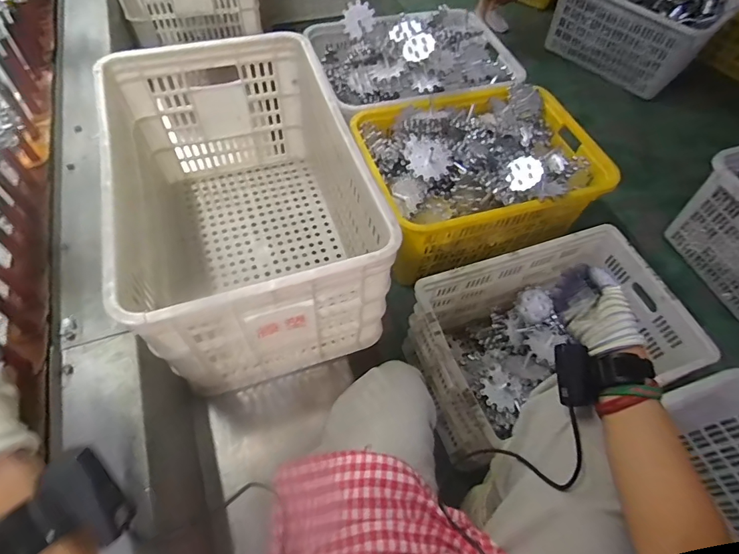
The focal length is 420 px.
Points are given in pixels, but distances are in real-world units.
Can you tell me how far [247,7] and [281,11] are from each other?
3.874ft

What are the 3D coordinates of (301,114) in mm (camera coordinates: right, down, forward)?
(-140, -339, 896)

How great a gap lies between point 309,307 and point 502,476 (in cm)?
43.3

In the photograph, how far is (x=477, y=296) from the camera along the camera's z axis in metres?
1.262

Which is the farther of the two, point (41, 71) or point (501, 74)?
point (501, 74)

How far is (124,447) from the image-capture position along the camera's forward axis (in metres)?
0.485

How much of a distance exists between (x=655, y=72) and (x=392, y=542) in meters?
2.148

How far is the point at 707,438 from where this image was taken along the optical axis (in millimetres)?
1080

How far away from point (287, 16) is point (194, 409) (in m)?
2.141

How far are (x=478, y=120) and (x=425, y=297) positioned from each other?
0.680 meters

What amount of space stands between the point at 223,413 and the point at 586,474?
0.528 m

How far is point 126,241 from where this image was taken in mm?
561

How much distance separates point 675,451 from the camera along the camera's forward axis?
0.427 m

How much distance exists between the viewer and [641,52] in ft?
5.963

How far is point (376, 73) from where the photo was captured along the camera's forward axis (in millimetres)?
1535

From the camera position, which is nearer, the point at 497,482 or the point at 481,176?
the point at 497,482

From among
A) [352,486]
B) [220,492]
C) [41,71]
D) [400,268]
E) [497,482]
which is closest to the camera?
[352,486]

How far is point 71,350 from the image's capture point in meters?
0.539

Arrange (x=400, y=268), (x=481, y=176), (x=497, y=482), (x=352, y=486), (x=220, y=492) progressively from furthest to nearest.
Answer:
(x=400, y=268) → (x=481, y=176) → (x=497, y=482) → (x=220, y=492) → (x=352, y=486)

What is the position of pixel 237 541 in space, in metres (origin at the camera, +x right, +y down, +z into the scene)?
(-0.188, 0.376, 0.594)

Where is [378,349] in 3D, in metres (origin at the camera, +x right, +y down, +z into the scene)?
(0.032, 0.264, 1.526)

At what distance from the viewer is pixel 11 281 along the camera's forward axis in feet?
1.827

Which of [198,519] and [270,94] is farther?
[270,94]
